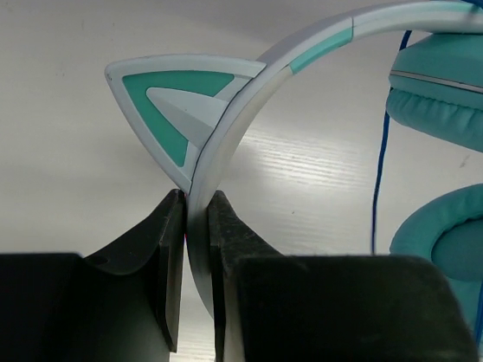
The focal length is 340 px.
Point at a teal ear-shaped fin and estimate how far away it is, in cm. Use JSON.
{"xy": [174, 98], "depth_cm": 11.2}
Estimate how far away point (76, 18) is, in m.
0.340
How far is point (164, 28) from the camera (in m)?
0.353
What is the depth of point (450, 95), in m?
0.117
